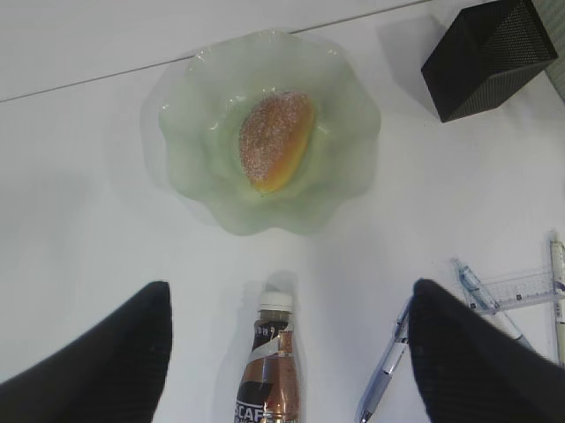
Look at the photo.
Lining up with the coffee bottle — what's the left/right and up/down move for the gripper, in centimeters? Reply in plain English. Shift it 1.5 centimeters left and 21.8 centimeters down.
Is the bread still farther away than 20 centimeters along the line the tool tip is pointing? Yes
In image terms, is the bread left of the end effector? Yes
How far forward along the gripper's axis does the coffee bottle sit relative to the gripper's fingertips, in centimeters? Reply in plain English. Roughly 18.8 centimeters.
